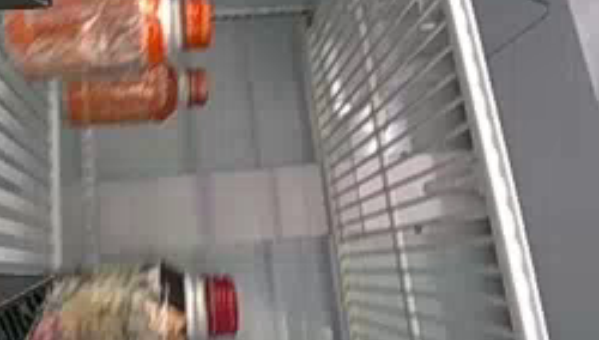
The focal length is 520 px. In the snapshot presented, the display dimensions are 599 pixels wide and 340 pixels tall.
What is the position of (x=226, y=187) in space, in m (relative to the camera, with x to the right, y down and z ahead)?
(-0.087, 0.021, 0.606)

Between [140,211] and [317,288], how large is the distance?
8.81 inches

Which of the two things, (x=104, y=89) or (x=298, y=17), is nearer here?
(x=104, y=89)

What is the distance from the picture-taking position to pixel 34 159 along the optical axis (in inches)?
14.19

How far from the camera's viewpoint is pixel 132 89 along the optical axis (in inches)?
17.08

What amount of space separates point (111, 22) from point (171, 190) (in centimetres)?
31.2

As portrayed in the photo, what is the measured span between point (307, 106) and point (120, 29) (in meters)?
0.37

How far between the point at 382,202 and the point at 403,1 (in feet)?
0.59

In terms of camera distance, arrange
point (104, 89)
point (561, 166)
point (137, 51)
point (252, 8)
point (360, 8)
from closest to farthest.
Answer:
point (137, 51) → point (104, 89) → point (360, 8) → point (561, 166) → point (252, 8)

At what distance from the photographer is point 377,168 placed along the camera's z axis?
0.48 metres

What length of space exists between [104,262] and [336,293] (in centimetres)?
26.8

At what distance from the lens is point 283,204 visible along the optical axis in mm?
615

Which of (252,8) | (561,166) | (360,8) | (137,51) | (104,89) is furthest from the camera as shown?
(252,8)

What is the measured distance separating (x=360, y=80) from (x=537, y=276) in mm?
294

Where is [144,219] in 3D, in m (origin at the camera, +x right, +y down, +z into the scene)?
(-0.177, 0.056, 0.582)

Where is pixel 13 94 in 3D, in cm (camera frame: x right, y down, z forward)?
(-18.6, -4.9, 31.5)

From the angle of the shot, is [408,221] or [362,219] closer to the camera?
[408,221]

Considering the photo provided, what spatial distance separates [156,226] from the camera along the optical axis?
58.3 centimetres

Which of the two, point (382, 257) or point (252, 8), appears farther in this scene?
point (252, 8)

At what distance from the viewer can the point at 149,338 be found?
0.958 ft

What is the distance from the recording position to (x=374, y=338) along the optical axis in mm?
564

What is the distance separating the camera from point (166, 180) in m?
0.59

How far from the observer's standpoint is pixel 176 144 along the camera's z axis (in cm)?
62.1
